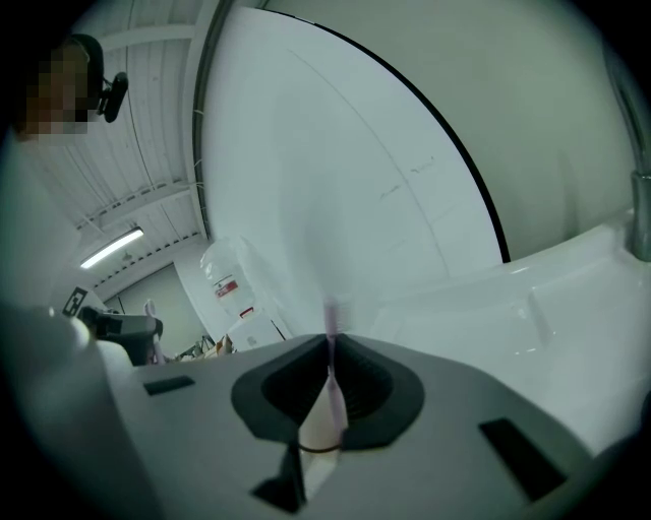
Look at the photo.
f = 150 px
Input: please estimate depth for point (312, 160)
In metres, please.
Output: approx. 0.341 m
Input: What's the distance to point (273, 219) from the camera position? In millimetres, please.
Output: approx. 595 mm
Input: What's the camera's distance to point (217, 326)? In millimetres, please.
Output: approx. 2590 mm
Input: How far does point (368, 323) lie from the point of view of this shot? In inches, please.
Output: approx. 17.4 in
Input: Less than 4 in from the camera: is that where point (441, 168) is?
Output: no
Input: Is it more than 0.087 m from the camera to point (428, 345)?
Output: yes
